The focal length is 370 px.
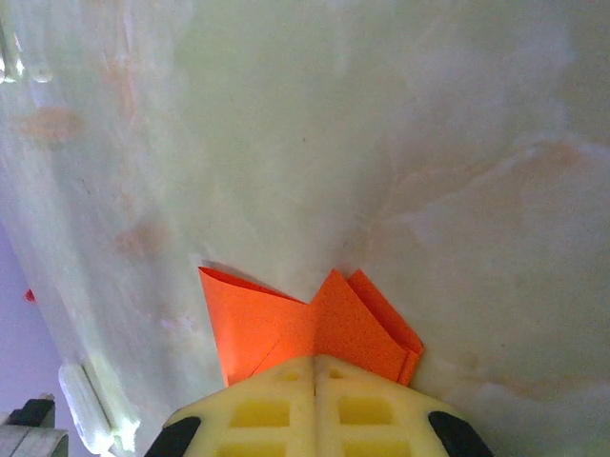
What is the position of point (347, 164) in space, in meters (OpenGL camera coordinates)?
(0.007, 0.012, -0.069)

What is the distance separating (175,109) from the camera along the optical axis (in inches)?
4.15

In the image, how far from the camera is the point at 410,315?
70 mm

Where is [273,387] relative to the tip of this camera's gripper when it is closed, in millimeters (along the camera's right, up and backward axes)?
(-9, 5, 19)

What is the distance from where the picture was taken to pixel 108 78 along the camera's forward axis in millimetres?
131

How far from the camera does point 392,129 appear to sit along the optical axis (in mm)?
61

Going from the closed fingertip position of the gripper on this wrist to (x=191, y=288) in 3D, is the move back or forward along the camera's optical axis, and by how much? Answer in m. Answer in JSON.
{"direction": "forward", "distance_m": 0.044}

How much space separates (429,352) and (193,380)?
13.0 cm

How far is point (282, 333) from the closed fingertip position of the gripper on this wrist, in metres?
0.013

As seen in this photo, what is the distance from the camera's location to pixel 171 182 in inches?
4.77

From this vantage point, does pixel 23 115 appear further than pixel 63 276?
No

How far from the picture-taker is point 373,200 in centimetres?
6.8

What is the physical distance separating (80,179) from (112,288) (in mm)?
64

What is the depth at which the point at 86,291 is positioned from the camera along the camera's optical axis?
0.898ft

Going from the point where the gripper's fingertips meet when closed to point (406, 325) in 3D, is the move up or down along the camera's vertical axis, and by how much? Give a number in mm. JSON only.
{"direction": "up", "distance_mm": 18}

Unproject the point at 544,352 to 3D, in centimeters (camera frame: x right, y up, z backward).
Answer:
(3.5, -1.8, -5.4)

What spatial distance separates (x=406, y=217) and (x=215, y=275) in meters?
0.071

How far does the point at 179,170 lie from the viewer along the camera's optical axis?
0.115m

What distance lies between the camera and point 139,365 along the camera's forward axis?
0.227m

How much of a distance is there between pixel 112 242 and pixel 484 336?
0.590ft

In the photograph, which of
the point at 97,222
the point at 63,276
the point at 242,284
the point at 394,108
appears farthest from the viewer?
the point at 63,276

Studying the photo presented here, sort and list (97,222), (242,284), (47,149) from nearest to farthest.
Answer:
(242,284) → (97,222) → (47,149)

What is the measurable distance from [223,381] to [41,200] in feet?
0.786

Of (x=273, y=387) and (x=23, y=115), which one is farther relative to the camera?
(x=23, y=115)

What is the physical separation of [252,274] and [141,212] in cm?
7.0

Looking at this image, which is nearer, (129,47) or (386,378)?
(386,378)

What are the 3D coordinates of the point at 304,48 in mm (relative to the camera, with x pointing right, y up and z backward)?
(-1, 33, -68)
